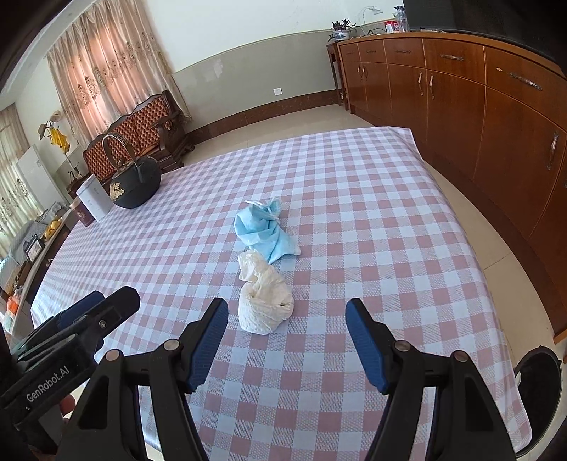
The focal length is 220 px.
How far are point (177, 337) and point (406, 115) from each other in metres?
1.426

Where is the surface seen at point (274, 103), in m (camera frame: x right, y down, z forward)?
(-0.131, -1.599, 2.100)

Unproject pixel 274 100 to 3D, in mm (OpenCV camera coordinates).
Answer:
(-131, -1624, 2083)

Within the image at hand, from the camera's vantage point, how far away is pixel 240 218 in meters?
0.192

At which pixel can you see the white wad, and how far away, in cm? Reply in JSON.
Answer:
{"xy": [264, 301], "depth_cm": 14.7}

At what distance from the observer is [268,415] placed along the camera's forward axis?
114 mm

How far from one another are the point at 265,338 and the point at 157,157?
6.983ft

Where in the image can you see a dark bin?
(538,394)

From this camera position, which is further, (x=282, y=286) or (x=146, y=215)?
(x=146, y=215)

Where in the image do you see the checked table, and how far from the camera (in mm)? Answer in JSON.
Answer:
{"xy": [372, 220], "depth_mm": 207}

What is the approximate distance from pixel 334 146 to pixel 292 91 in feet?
7.507

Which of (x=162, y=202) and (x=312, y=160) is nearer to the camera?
(x=312, y=160)

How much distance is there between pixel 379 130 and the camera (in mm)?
352

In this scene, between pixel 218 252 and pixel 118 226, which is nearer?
pixel 218 252

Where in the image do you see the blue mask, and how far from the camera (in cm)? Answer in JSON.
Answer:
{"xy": [264, 231], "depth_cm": 19.7}

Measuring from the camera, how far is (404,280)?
155 millimetres

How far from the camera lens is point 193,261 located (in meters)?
0.238

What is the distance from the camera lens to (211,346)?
0.086 m

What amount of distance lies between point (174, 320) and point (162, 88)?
267.9 cm

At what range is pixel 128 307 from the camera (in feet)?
0.358

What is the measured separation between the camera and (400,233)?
187mm
